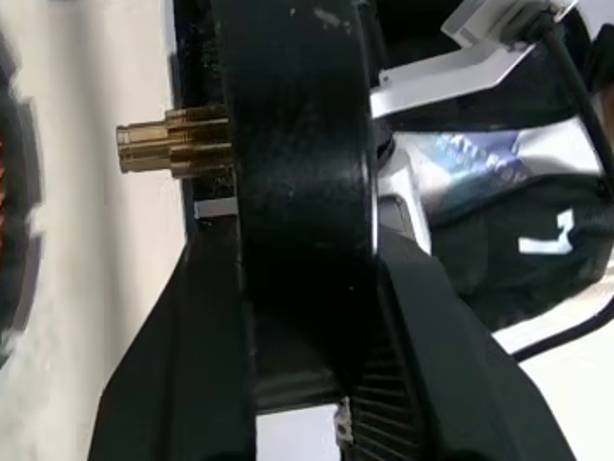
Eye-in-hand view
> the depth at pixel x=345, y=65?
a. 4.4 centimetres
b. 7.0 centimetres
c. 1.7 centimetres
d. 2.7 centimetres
b
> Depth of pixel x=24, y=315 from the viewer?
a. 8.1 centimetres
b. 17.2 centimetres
b
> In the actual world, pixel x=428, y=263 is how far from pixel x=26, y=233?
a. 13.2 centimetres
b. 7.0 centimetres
a
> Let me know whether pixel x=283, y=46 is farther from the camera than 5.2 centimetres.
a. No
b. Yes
b
